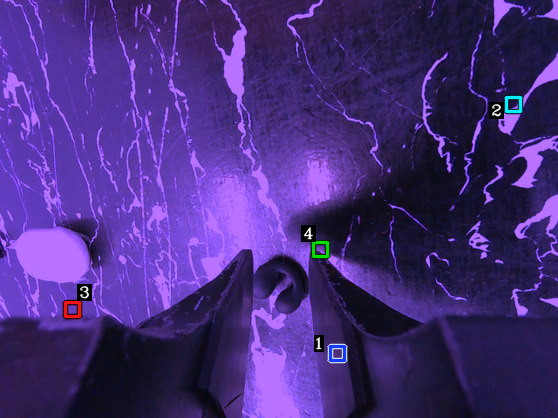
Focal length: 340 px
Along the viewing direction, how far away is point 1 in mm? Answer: 68 mm
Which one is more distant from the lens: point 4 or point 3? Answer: Point 3
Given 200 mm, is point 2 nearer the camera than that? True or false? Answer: True
